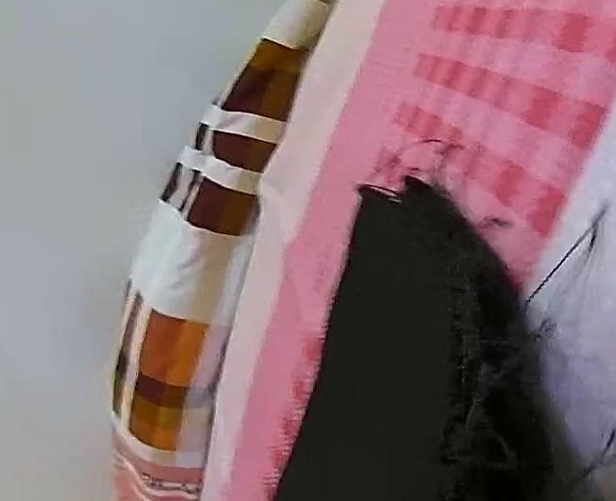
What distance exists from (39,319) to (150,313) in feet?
0.788

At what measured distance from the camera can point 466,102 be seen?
8.23 inches

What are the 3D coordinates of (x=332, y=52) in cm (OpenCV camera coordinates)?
(1.2, -16.8, 48.2)

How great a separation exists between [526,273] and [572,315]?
0.92 inches

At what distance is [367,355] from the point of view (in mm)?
218

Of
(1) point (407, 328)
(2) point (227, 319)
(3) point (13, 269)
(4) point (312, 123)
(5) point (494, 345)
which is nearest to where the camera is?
(5) point (494, 345)

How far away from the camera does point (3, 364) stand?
800mm

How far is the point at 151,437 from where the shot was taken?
682mm

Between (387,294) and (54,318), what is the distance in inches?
27.83

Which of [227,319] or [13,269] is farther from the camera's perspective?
[13,269]

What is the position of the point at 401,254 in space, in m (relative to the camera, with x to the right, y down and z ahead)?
(0.033, 0.002, 0.209)

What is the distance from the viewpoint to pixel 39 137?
725 mm

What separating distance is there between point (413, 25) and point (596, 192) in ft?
0.663

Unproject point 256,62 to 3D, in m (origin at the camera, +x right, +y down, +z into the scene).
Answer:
(-0.064, -0.203, 0.614)

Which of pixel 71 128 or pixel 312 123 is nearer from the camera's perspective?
pixel 312 123

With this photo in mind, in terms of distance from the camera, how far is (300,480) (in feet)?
0.862

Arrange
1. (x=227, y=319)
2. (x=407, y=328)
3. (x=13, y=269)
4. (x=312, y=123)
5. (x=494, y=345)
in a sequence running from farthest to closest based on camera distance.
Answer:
(x=13, y=269)
(x=227, y=319)
(x=312, y=123)
(x=407, y=328)
(x=494, y=345)

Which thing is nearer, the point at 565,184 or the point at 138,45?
the point at 565,184

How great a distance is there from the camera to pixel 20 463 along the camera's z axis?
33.37 inches

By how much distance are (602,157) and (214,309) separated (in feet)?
1.869

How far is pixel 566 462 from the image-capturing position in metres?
0.114

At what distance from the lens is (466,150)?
198mm

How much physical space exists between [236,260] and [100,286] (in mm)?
251
